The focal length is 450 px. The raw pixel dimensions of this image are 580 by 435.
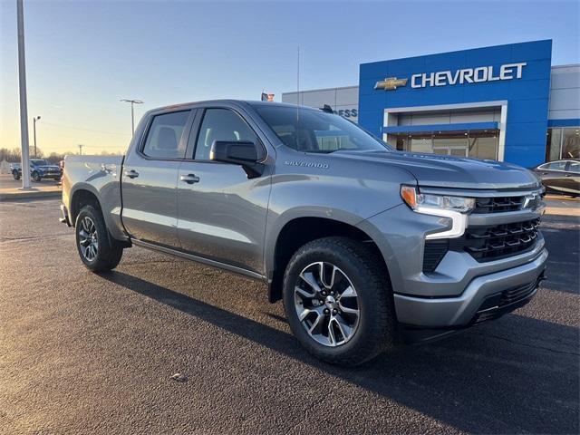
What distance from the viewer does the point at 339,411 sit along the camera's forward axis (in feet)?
8.65

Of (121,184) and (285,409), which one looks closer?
(285,409)

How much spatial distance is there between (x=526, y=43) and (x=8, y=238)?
2452 cm

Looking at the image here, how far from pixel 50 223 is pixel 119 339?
765cm

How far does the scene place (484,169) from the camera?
9.70 feet

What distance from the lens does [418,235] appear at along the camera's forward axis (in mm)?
2721

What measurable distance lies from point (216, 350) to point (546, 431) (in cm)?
219

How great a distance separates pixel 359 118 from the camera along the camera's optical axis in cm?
2905

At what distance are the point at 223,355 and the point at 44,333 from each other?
159 centimetres

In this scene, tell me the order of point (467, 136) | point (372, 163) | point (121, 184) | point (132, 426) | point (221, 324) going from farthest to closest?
point (467, 136) → point (121, 184) → point (221, 324) → point (372, 163) → point (132, 426)

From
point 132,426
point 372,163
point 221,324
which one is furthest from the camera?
point 221,324

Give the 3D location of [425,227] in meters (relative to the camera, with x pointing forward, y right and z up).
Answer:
(2.71, 0.81, -0.06)

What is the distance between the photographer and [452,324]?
2.78m

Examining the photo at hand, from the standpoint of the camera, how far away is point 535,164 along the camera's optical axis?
928 inches

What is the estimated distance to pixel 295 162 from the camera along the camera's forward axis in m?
3.40

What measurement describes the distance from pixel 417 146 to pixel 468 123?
3.81 m

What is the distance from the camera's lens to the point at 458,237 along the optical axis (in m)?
2.72

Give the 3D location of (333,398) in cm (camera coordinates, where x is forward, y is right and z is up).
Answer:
(279, 27, -111)

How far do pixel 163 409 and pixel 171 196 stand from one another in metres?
2.19

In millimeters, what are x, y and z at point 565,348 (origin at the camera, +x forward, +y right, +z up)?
(3578, 2176, -1033)

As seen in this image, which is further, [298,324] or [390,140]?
[390,140]

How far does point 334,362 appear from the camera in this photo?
3150 mm

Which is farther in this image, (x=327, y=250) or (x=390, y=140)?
(x=390, y=140)
